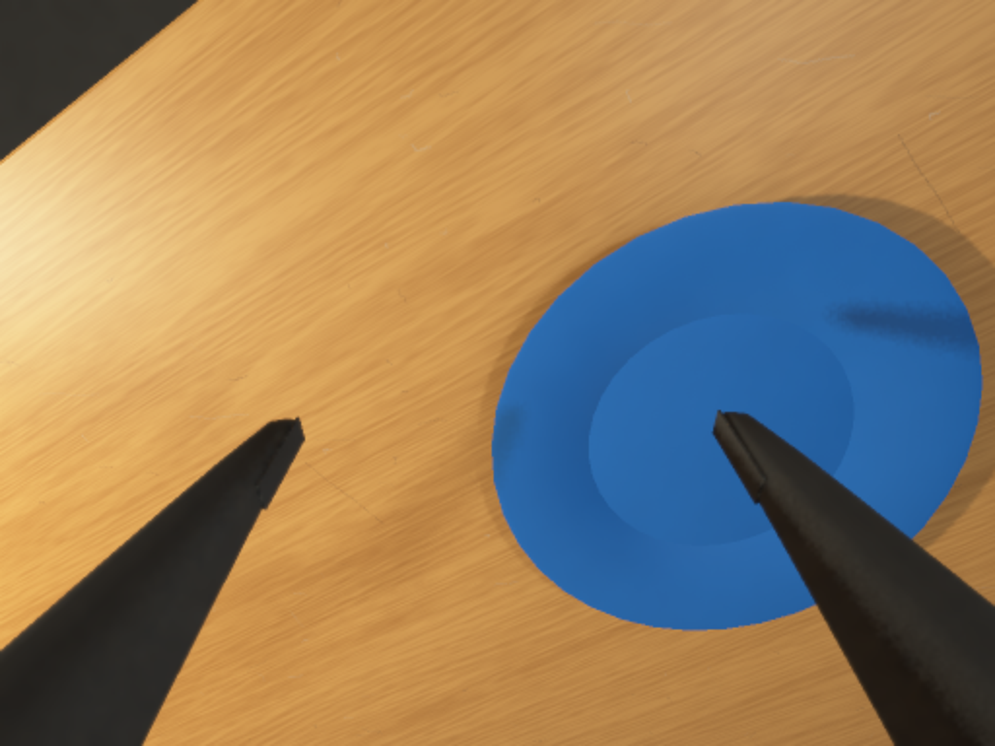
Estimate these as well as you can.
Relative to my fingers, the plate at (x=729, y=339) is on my right.
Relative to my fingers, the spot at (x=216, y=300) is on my left.
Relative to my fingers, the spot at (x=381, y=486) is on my left.
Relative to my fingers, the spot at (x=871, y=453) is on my right.
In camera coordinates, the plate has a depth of 23 centimeters.
